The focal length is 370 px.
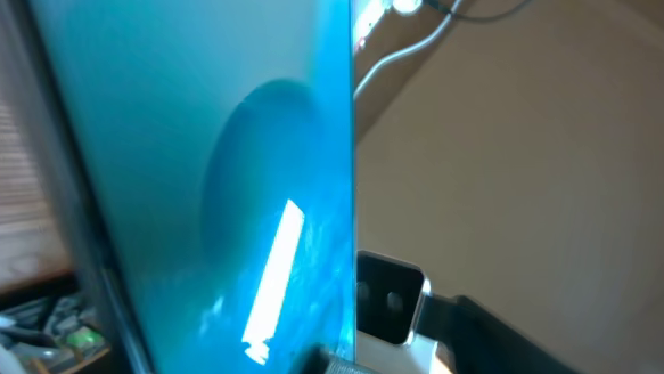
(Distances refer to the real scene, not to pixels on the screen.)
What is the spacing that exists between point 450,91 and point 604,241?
42.4cm

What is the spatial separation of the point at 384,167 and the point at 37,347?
2.255ft

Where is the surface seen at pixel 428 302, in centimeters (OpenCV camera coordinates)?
(4.9, 5.8, 18.6)

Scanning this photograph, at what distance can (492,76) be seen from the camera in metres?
0.764

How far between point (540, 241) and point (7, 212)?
2.753ft

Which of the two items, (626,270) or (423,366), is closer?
(423,366)

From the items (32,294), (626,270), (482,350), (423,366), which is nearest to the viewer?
(482,350)

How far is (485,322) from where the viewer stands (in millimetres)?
76

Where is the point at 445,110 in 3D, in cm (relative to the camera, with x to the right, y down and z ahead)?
(24.9, -16.8, 80.8)

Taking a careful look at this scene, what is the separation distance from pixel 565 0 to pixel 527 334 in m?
0.680

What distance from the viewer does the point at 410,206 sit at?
2.819 feet

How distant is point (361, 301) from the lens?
0.195 meters

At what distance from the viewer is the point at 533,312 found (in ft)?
2.561

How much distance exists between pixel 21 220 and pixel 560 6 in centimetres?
89.0

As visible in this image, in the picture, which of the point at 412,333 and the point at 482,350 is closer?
the point at 482,350

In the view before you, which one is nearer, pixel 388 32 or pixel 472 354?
pixel 472 354

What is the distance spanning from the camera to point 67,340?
0.430m

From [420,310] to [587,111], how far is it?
717 mm

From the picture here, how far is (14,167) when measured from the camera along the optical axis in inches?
10.39

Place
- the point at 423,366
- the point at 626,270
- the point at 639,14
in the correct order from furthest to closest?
1. the point at 626,270
2. the point at 639,14
3. the point at 423,366

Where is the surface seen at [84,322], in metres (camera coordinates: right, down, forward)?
(-0.295, 0.161, 0.436)

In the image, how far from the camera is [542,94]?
0.731 metres

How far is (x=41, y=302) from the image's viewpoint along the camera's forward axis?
0.385 metres
